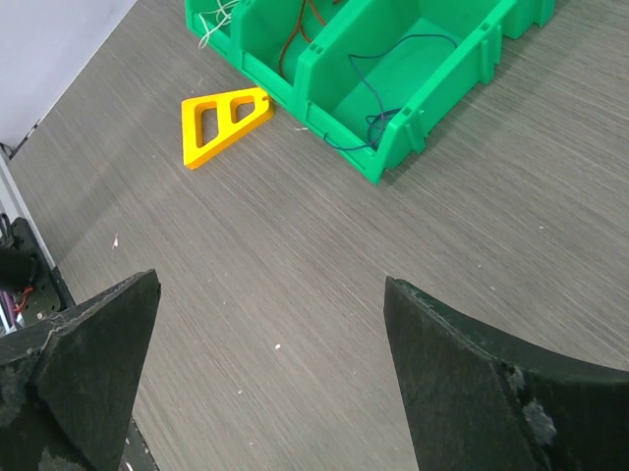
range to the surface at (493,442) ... 0.08 m.
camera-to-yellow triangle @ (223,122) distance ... 0.51 m.
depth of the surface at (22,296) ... 0.57 m.
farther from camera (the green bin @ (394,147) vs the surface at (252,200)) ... The surface at (252,200).
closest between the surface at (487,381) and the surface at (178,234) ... The surface at (487,381).
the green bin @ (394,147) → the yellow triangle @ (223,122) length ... 0.23 m.
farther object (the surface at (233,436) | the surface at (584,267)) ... The surface at (233,436).
